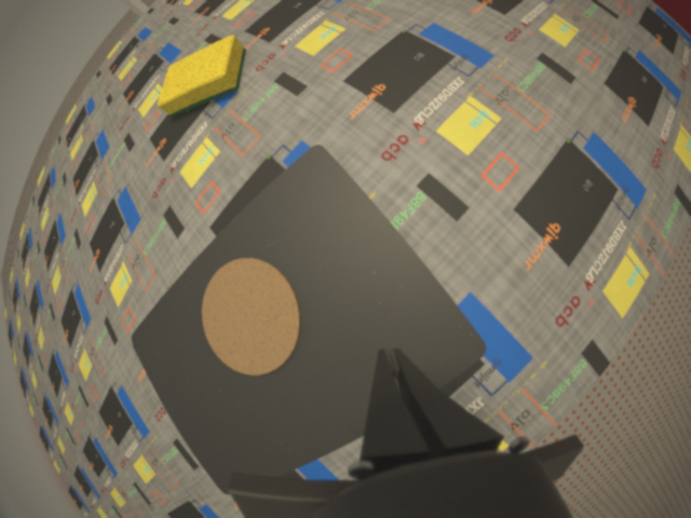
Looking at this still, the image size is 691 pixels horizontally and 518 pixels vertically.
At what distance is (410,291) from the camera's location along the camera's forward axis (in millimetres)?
209

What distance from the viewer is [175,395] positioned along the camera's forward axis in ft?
0.848

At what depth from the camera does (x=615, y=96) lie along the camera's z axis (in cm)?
17.0

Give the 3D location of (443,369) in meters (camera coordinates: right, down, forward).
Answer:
(0.071, 0.080, 0.197)

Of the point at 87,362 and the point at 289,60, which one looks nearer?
the point at 289,60

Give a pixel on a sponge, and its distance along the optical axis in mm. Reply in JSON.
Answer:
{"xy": [203, 77], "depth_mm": 251}

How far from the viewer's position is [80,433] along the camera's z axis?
324 millimetres

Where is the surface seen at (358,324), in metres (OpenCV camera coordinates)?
(0.010, 0.049, 0.217)

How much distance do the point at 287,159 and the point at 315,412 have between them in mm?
216

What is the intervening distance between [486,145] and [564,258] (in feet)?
0.349

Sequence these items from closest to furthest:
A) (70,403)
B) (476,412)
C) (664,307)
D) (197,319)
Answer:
(476,412)
(197,319)
(70,403)
(664,307)

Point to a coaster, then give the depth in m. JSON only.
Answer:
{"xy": [252, 316], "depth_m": 0.236}

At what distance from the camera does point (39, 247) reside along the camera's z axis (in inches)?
16.05

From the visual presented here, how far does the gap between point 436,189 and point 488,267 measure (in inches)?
2.72

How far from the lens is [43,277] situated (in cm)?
38.7

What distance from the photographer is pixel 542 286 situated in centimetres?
18.4

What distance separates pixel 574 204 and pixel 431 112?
138 millimetres

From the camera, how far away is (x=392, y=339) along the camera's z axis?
0.209 metres

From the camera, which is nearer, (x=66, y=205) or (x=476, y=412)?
(x=476, y=412)
